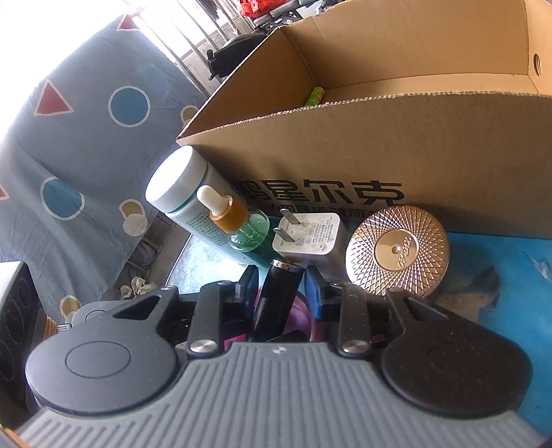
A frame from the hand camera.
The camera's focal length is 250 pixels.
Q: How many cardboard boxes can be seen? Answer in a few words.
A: One cardboard box
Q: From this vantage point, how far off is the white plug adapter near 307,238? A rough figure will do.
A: about 156 mm
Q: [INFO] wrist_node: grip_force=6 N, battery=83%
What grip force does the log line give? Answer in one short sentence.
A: The grip force is 6 N.
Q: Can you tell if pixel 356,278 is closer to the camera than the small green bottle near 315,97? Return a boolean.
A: true
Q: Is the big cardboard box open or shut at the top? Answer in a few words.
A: Open at the top
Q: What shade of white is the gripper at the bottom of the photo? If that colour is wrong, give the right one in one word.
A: Black
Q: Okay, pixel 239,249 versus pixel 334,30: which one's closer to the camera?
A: pixel 239,249
